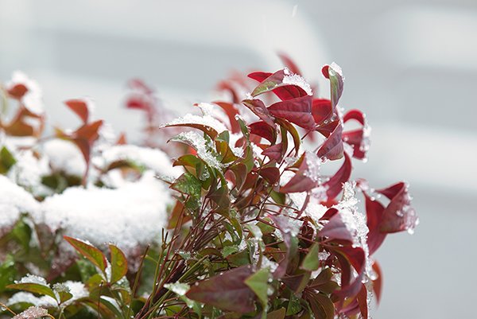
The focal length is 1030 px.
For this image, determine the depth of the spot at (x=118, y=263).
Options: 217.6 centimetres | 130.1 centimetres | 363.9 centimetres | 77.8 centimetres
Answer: 77.8 centimetres
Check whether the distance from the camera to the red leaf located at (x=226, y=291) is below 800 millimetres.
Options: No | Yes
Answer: Yes
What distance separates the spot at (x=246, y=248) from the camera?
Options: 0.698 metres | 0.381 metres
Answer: 0.698 metres
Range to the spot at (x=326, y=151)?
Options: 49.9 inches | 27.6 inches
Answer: 27.6 inches
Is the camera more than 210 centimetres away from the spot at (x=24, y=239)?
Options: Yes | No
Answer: No
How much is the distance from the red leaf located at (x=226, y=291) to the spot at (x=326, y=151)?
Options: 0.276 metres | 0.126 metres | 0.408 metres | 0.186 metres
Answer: 0.126 metres
